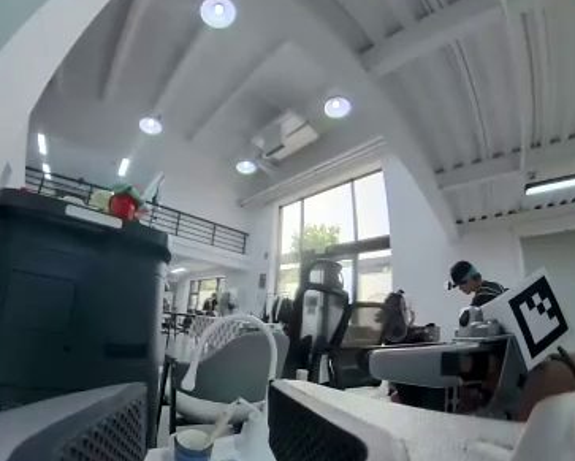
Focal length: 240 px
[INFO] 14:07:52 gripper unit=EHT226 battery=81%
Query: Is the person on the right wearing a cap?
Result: Yes, a dark one
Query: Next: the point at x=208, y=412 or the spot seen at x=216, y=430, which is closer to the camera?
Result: The spot seen at x=216, y=430
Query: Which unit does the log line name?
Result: EHT226
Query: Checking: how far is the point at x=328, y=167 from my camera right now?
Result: ~5.91 metres
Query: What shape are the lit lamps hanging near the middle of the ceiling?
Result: Round
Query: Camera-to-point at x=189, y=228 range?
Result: ~6.23 metres
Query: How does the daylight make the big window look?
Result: Very bright, nearly washed out
